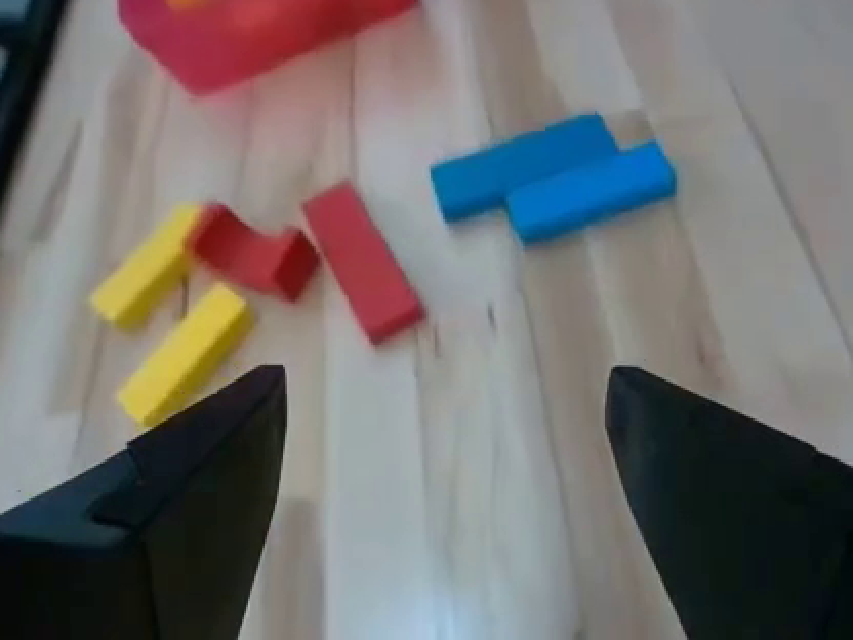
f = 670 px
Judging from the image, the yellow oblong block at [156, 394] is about 7.6 cm long.
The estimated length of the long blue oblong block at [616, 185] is 7.8 cm.
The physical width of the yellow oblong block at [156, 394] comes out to 2.9 cm.
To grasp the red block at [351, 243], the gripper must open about 2.8 cm.
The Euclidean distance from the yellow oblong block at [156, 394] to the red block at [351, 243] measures 11.9 cm.
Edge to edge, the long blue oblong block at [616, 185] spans 2.7 cm.
